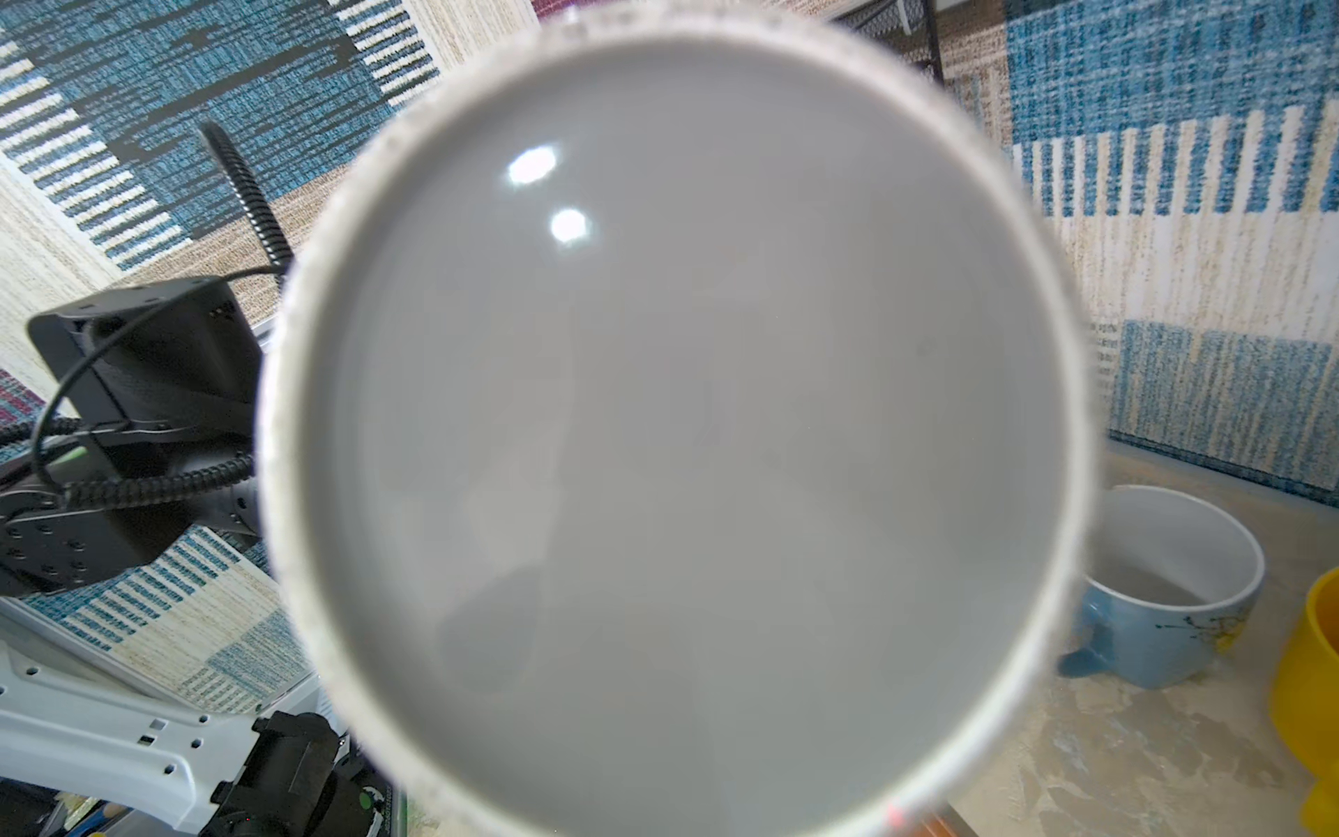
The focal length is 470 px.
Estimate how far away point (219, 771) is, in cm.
36.8
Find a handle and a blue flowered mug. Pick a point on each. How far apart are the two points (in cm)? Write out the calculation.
Handle: at (1076, 664), depth ≈ 30.5 cm
Blue flowered mug: at (1164, 524), depth ≈ 28.5 cm
Difference in the image plane ≈ 9.6 cm
Depth difference = 30.5 - 28.5 = 2.0 cm
Total distance = sqrt(difference in the image plane^2 + depth difference^2) = sqrt(9.6^2 + 2.0^2) = 9.8 cm
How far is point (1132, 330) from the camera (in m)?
0.40
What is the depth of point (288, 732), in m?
0.41
